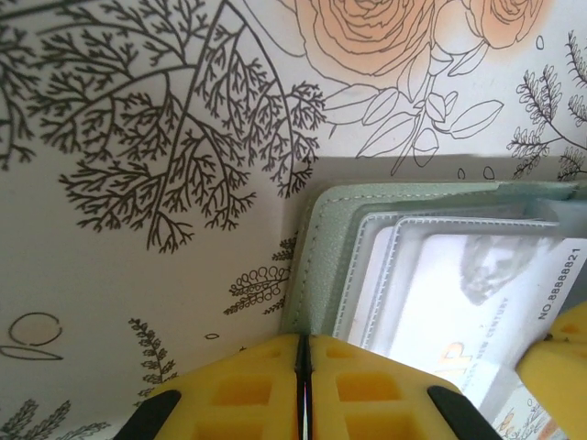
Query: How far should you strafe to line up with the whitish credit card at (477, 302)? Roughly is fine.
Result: right 2 inches
